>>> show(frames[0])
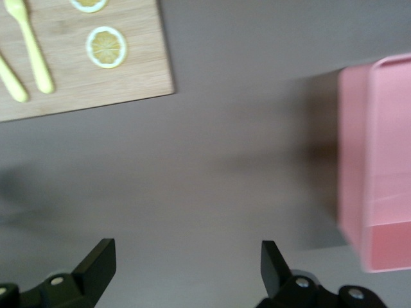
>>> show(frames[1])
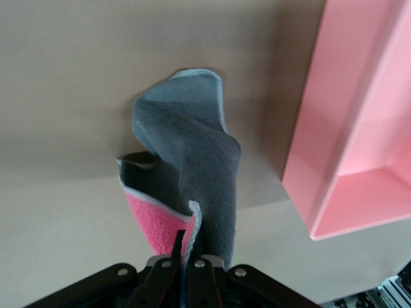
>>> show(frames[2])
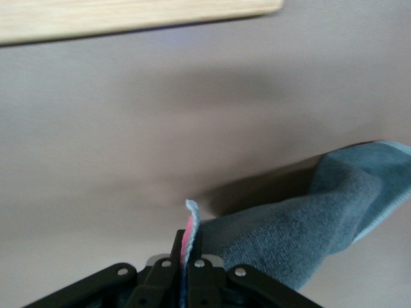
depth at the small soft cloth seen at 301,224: 17.4cm
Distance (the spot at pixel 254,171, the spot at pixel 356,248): 17.4cm
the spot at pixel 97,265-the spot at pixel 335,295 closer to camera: the spot at pixel 97,265
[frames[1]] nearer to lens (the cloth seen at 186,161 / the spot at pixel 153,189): the cloth seen at 186,161
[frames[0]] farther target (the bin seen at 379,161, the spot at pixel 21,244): the spot at pixel 21,244
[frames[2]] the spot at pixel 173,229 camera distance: 24.3cm
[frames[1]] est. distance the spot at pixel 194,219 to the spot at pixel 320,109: 20.7cm
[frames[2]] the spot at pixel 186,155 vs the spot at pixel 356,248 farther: the spot at pixel 356,248
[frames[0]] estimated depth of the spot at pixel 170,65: 39.2cm
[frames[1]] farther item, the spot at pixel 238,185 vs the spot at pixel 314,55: the spot at pixel 238,185
